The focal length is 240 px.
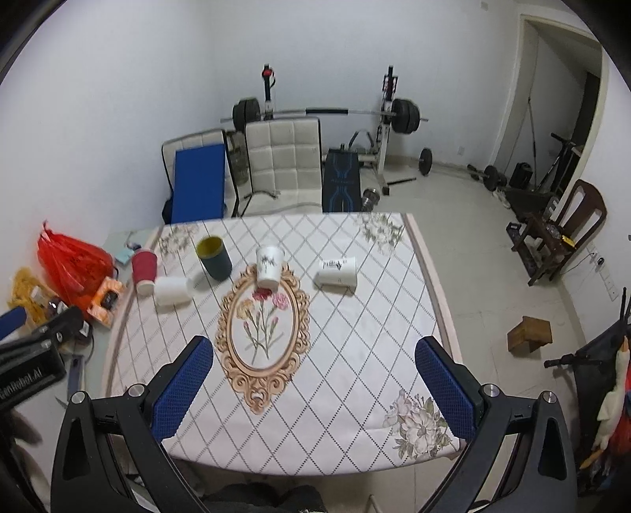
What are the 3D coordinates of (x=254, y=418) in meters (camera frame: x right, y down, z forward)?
(-0.115, 0.293, 0.401)

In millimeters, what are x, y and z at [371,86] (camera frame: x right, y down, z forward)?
(521, -1615, 1680)

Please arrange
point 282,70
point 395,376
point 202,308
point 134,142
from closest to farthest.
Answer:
point 395,376
point 202,308
point 134,142
point 282,70

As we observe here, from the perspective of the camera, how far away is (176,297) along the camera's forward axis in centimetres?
52.6

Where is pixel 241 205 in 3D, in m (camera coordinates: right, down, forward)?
(-0.405, -0.357, 1.314)

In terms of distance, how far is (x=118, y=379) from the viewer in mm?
422

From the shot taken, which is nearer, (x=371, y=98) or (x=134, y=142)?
(x=134, y=142)

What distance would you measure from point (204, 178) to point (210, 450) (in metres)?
1.17

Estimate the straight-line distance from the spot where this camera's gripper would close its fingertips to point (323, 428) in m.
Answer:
0.37

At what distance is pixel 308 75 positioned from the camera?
1596mm

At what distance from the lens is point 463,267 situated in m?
1.52

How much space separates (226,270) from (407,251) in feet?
1.60

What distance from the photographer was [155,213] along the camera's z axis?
3.662 feet

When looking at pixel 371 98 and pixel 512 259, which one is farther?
pixel 371 98

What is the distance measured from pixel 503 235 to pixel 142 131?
9.101 feet

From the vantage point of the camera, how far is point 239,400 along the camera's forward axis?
42.3 cm

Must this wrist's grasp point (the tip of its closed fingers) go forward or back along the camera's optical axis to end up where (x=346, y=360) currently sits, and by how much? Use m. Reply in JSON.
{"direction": "forward", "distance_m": 0.345}

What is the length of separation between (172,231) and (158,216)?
0.58m

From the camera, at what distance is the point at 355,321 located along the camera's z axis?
0.53 metres

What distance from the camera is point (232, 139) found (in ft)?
6.18

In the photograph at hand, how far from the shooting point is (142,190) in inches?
38.32

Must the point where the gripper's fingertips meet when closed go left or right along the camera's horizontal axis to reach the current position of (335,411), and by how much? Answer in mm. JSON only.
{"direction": "right", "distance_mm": 41}

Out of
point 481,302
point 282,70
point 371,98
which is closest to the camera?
point 481,302

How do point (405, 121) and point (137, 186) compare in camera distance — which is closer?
point (137, 186)

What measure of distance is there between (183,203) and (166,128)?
1.717 feet

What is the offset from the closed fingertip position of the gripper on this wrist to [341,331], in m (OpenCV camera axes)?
(0.061, 0.101, 0.386)

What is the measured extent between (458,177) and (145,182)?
9.565 ft
